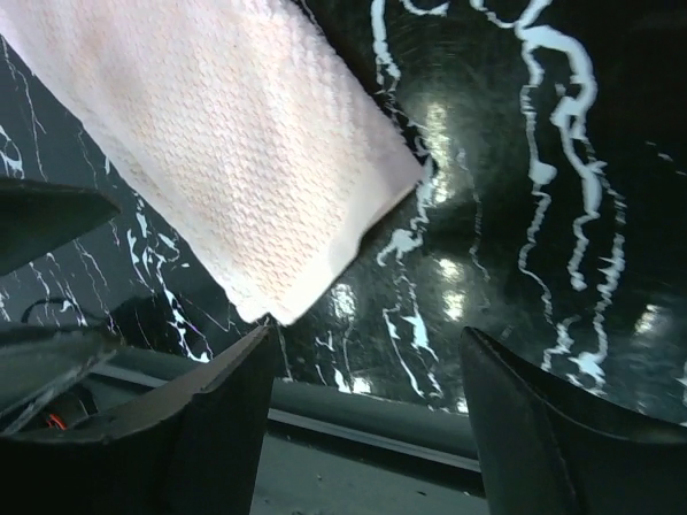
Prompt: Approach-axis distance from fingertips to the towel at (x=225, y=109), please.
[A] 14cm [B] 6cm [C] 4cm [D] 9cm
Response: D

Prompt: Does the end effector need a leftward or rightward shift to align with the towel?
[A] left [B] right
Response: A

